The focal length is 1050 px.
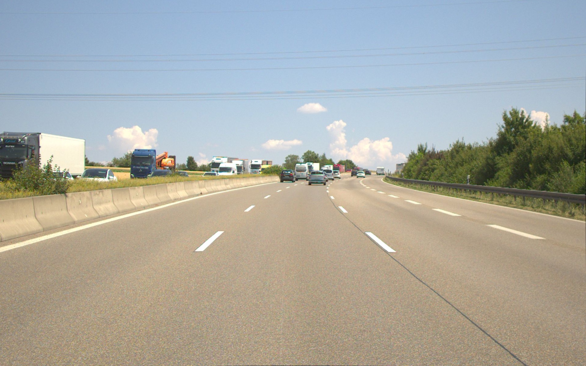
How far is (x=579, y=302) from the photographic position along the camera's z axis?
12.7 meters

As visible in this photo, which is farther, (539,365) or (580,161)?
(580,161)

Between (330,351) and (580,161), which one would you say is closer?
(330,351)

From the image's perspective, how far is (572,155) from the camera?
176 feet

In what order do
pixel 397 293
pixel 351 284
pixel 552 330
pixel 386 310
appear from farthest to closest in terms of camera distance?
pixel 351 284 > pixel 397 293 > pixel 386 310 > pixel 552 330

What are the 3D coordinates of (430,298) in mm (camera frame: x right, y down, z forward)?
(1708, 1452, 12817)

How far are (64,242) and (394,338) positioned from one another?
43.1 feet

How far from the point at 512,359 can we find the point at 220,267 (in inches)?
333

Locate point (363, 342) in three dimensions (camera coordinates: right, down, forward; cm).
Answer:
(65, 146, 938)

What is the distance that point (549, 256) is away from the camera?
19676 millimetres

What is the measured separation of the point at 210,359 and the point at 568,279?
27.0 feet

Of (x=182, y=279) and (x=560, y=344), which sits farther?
(x=182, y=279)

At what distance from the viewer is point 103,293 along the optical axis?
42.5 feet

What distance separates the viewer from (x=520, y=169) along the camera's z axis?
64297 mm

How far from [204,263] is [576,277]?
591cm

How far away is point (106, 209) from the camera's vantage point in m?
32.0

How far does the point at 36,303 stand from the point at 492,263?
8848 mm

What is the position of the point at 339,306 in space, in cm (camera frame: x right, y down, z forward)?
(56, 145, 1195)

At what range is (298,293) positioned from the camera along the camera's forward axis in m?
13.1

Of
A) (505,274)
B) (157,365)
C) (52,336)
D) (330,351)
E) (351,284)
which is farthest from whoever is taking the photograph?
(505,274)

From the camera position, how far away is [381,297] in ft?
42.0

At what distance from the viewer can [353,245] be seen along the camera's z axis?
70.9 feet

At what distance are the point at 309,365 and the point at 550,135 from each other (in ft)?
187
